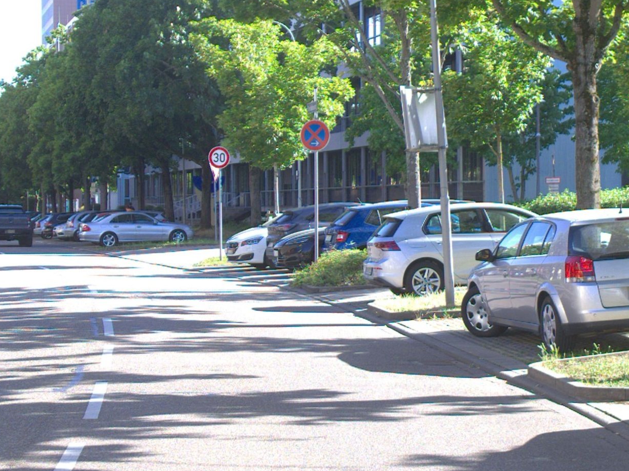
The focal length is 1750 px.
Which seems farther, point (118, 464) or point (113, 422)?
point (113, 422)

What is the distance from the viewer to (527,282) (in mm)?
19200

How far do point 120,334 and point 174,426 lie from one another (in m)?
8.80

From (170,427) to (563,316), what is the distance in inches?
260

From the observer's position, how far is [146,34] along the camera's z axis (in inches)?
2694

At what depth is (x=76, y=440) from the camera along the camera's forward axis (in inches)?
464

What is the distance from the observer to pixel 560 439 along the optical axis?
1216 centimetres

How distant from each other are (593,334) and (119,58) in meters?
51.5

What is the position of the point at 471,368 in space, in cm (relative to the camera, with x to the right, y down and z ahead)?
(160, 135, 1780)

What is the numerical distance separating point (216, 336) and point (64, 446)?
980cm

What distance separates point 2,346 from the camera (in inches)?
770

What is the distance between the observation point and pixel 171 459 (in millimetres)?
10966

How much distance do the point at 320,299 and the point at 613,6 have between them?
7656mm

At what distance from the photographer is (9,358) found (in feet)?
60.3

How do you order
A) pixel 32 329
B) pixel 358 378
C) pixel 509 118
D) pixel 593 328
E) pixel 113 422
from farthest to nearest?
pixel 509 118 > pixel 32 329 > pixel 593 328 > pixel 358 378 > pixel 113 422

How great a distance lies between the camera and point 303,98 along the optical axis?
160 ft

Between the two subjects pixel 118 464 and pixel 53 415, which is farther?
pixel 53 415

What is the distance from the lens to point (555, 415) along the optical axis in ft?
44.3

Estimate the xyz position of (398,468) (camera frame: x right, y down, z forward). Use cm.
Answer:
(51, 141, 1059)

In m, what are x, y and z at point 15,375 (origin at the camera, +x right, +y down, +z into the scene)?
(-2.80, 1.30, 16.35)

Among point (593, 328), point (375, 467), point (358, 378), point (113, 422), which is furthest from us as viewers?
point (593, 328)

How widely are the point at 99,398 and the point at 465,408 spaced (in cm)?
301

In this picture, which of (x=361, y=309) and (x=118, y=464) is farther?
(x=361, y=309)
